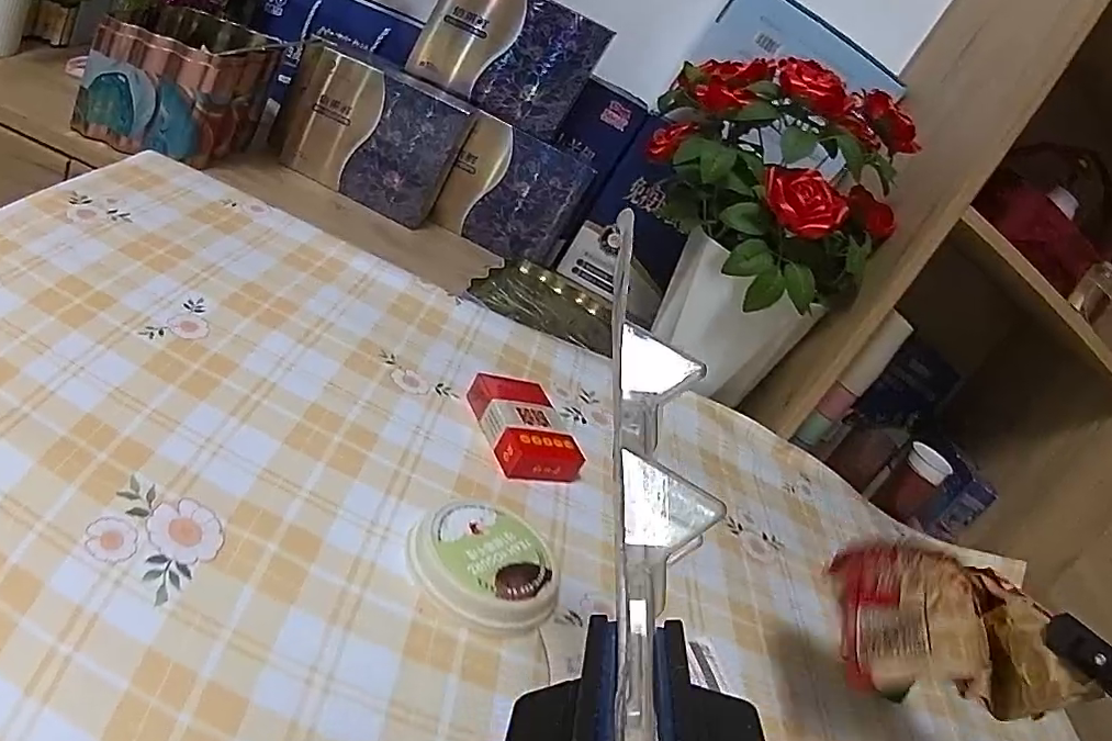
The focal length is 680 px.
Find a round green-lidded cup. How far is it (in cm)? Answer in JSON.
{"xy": [489, 573], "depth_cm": 34.1}
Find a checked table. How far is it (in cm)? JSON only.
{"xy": [88, 348], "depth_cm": 29.8}
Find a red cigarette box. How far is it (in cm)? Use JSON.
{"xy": [527, 430], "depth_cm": 45.5}
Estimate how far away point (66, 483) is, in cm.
23.6
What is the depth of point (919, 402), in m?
1.027
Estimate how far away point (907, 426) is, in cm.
104.8
